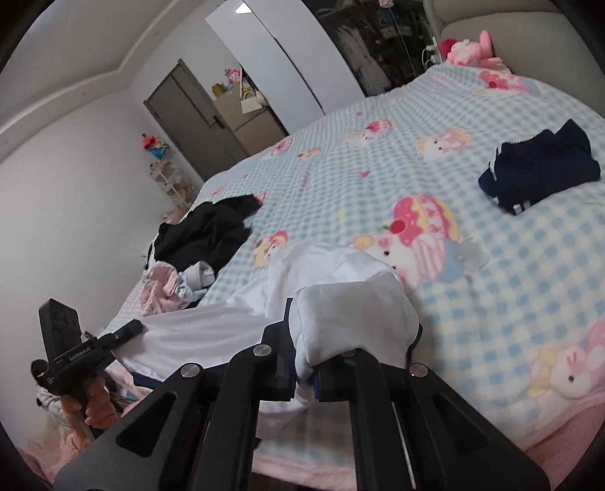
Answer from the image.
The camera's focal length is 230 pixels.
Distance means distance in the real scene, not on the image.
Prompt: What is the Euclidean distance between pixel (444, 374) and pixel (280, 180)?
Response: 84 centimeters

Prompt: Please report how much more distance separates the camera from pixel (150, 115) than from pixel (135, 263).
Response: 37 centimeters

Prompt: At what distance from the camera does pixel (163, 213) appear?
Response: 235 centimeters

Prompt: Estimate the distance between the camera and pixel (444, 374).
Response: 17 centimeters

Prompt: Depth to pixel (270, 87), please.
Response: 164 centimeters

Prompt: Is pixel (270, 227) more remote from the camera than pixel (280, 180)?
Response: no

Prompt: Let me check the distance from pixel (150, 115) to pixel (163, 213).
Response: 149 centimeters

Prompt: How far is pixel (135, 263) from pixel (270, 87)?
Response: 212 centimeters

